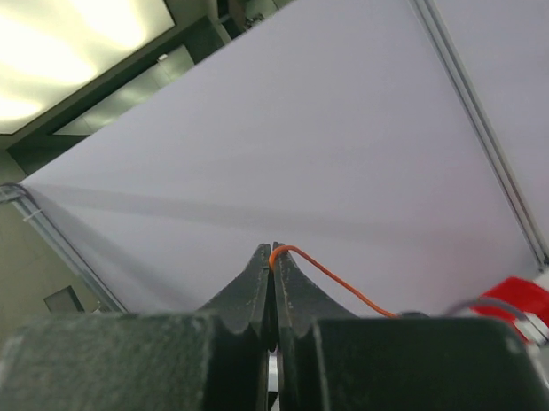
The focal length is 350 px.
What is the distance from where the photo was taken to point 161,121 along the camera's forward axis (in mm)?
806

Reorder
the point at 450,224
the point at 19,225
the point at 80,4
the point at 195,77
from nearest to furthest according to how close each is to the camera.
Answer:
the point at 195,77 → the point at 450,224 → the point at 80,4 → the point at 19,225

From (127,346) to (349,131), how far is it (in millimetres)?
875

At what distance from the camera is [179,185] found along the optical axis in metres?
0.84

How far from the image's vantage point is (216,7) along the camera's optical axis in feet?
11.27

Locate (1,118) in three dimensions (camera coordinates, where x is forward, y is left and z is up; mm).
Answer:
(3267, 2597, 830)

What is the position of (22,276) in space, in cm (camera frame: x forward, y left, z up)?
(310.7, 228.5, -64.8)

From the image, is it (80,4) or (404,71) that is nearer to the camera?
(404,71)

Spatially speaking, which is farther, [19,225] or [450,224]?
[19,225]

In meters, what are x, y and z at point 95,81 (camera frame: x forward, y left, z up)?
(3.814, 1.986, 1.371)

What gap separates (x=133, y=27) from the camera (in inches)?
124.91

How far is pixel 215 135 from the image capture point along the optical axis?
82.5cm

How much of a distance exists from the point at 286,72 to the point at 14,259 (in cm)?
343.0

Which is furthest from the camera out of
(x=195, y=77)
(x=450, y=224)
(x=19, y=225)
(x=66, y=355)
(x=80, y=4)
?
(x=19, y=225)

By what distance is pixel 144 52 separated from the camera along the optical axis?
394.9 centimetres

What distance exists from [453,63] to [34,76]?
334.2 cm

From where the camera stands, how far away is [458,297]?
985 millimetres

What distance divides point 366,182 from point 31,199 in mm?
804

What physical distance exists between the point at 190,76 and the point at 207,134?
135 millimetres

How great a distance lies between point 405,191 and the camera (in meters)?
0.91

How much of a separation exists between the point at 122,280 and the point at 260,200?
15.64 inches

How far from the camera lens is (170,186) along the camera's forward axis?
834mm

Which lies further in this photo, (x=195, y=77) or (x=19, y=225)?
(x=19, y=225)
